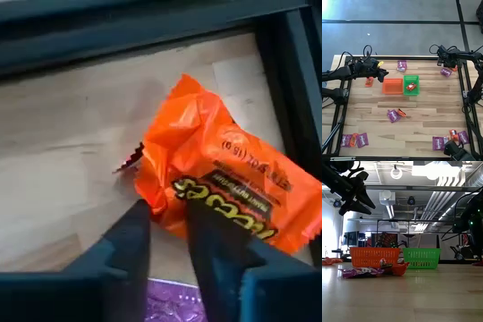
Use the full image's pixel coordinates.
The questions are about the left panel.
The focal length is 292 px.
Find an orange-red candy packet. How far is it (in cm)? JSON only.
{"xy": [239, 187], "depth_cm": 9.9}
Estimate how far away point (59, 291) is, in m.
0.04
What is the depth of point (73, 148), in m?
0.12
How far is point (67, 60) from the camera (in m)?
0.10
